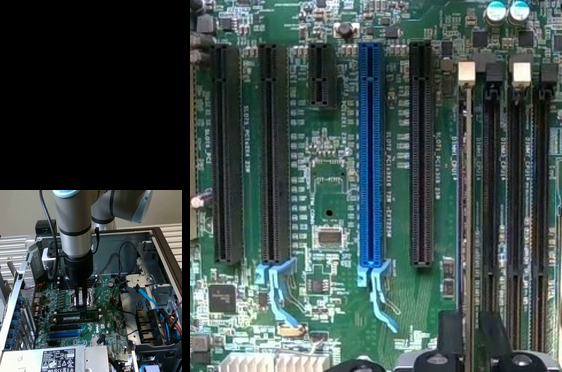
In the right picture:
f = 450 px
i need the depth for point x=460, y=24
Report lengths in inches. 7.1 inches
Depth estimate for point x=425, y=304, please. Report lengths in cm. 19.5 centimetres
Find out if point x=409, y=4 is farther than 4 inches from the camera yes
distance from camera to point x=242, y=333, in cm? 21.0 centimetres
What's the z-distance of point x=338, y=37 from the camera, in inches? 7.5 inches
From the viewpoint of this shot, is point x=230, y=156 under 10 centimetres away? no
